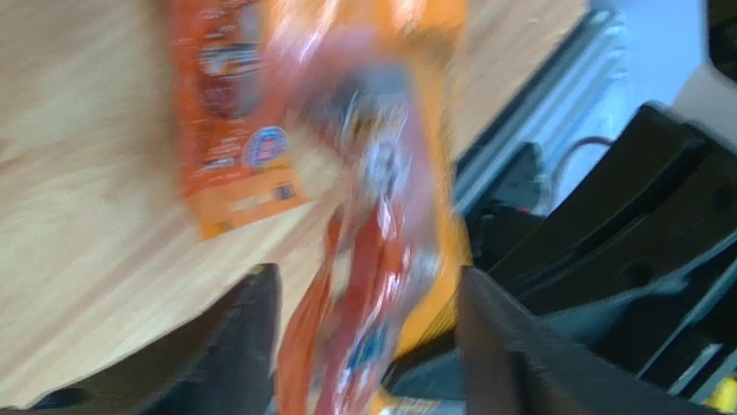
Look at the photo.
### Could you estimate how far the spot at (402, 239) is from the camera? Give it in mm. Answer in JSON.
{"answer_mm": 153}

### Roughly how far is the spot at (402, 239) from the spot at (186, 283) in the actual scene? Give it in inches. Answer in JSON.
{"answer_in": 8.0}

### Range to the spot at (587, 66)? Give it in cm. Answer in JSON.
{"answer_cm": 63.8}

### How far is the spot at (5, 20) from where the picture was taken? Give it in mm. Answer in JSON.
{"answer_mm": 234}

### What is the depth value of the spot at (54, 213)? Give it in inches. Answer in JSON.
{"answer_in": 10.4}

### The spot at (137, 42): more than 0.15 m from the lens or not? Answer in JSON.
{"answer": true}

